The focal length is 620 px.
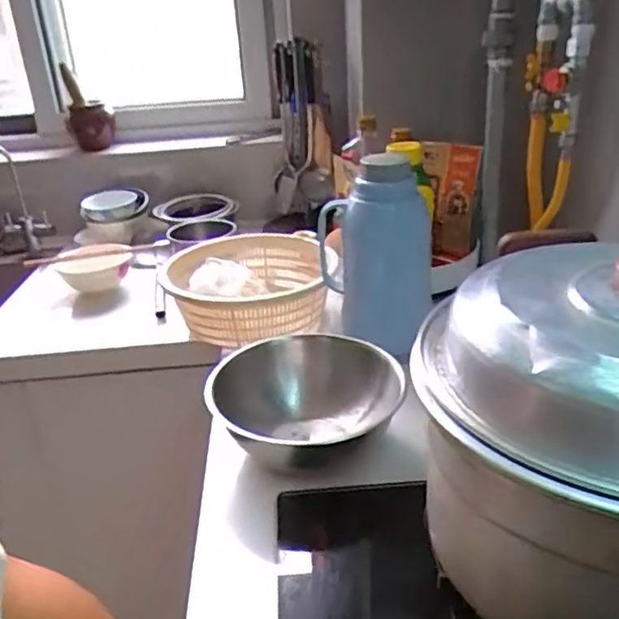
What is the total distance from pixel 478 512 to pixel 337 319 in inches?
29.63

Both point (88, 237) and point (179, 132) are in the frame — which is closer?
point (88, 237)

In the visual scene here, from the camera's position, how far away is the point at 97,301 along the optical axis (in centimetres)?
118.0

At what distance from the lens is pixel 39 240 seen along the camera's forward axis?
4.725ft

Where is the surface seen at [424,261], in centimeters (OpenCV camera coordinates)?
(16.8, -7.1, 91.1)

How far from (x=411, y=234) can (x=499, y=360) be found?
1.673ft

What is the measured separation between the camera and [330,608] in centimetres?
52.0

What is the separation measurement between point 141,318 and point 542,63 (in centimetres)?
86.0

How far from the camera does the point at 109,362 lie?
3.293 feet

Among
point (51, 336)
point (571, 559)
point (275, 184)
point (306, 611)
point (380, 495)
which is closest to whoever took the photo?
point (571, 559)

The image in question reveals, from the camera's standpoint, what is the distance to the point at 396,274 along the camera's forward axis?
3.087 ft

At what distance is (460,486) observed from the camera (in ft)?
1.272

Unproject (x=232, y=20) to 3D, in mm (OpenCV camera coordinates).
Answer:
(-189, -711, 1534)

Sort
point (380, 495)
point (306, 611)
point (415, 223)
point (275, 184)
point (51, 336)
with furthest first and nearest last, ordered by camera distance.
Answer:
point (275, 184), point (51, 336), point (415, 223), point (380, 495), point (306, 611)

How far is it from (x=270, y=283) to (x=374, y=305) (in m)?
0.212

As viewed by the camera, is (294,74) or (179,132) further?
(179,132)

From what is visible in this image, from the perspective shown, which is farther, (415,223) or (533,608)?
(415,223)

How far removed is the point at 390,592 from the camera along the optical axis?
52.3 cm

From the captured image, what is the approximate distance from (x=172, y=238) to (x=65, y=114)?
52.9cm

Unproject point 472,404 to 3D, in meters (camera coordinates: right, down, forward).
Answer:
(0.101, 0.059, 0.386)

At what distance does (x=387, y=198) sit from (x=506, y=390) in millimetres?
493

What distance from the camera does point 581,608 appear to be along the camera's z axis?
34.9cm

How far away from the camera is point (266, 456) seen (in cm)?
67.0
